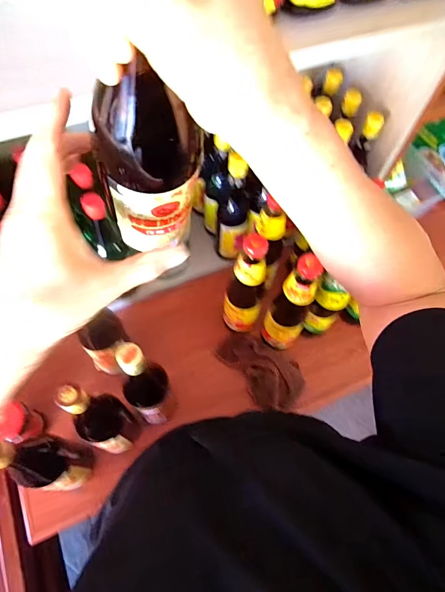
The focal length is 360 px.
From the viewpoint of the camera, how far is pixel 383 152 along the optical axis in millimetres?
727

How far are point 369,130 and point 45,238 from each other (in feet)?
2.197

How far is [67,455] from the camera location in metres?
0.518

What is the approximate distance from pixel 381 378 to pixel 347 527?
0.129 metres

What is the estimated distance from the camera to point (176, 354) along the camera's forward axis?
76.9 centimetres

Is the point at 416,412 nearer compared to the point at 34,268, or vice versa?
the point at 34,268

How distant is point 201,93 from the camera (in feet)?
0.528

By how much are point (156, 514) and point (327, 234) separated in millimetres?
270

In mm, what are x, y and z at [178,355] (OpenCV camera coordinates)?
(-95, 131, 767)

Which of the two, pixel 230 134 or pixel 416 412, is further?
pixel 416 412

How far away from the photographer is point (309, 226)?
267 mm

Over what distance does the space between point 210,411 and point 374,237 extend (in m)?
0.528

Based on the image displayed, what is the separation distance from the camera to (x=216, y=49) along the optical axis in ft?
0.466

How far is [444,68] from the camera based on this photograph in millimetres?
591

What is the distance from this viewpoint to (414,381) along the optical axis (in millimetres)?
268

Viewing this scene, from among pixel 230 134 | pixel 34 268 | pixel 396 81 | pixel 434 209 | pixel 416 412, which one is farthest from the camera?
pixel 434 209

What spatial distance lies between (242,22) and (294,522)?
0.267 meters

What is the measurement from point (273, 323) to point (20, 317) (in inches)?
19.20

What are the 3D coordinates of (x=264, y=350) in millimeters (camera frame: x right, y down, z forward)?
(84, 111, 705)

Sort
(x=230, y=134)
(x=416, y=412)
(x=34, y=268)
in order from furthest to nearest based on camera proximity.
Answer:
1. (x=416, y=412)
2. (x=34, y=268)
3. (x=230, y=134)

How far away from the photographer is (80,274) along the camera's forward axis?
0.732ft

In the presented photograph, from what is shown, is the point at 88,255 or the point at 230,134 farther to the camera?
the point at 88,255

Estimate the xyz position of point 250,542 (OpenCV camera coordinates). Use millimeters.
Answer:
(18, 161, 224)
